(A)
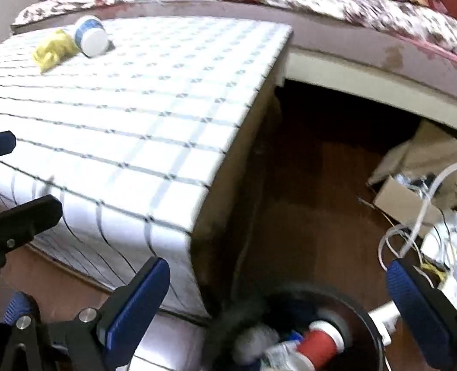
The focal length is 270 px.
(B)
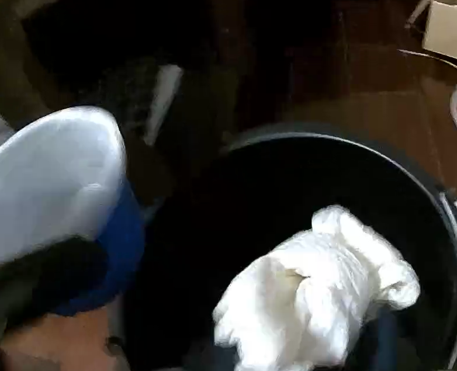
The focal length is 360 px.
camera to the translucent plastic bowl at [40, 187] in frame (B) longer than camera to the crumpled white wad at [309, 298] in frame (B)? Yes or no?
yes
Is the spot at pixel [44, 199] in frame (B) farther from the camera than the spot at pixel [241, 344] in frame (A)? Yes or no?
no
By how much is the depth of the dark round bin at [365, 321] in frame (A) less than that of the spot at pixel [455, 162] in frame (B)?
0.159 m
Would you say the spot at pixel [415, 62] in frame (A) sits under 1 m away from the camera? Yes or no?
yes
